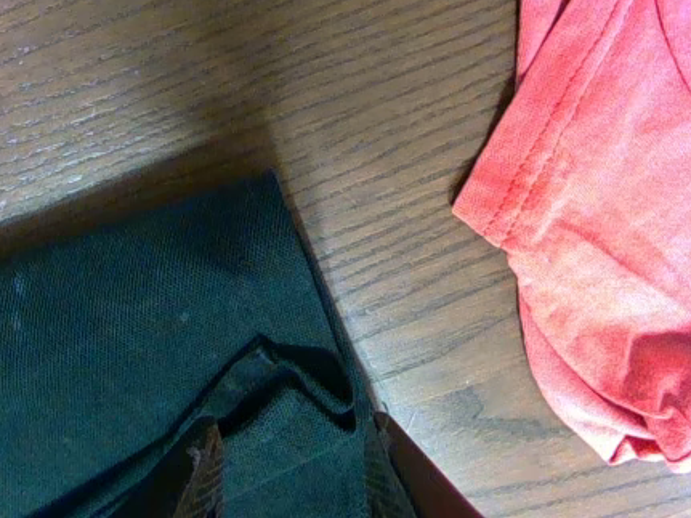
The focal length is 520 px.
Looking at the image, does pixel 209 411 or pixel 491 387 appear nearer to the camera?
pixel 209 411

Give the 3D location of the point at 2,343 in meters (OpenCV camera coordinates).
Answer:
(-0.102, 0.025, 0.144)

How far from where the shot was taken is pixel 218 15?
134 mm

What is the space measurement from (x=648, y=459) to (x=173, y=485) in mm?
198

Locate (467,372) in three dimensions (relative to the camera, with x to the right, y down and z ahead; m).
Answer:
(0.042, 0.040, 0.188)

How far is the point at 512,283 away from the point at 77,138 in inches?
5.59

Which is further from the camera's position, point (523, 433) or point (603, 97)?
point (523, 433)

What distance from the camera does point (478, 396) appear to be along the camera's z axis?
19.3 cm

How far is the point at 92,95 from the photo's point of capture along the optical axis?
0.132 m

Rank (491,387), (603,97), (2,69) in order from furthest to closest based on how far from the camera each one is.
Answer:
1. (491,387)
2. (603,97)
3. (2,69)

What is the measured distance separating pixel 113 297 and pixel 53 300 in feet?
0.056

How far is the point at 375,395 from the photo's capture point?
183mm

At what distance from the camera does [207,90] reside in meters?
0.139

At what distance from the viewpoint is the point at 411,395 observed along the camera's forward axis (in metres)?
0.186

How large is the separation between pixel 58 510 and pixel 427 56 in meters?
0.187

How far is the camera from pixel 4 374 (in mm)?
147

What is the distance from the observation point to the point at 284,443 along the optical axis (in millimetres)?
176

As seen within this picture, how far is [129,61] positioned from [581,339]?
0.167 m

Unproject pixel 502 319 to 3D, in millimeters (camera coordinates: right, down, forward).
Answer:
(53, 21, 185)

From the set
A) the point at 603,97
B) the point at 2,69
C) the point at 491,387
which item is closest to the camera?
the point at 2,69

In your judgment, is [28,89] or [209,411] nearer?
[28,89]

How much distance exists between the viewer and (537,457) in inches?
8.22

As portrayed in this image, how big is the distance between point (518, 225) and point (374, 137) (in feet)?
0.166
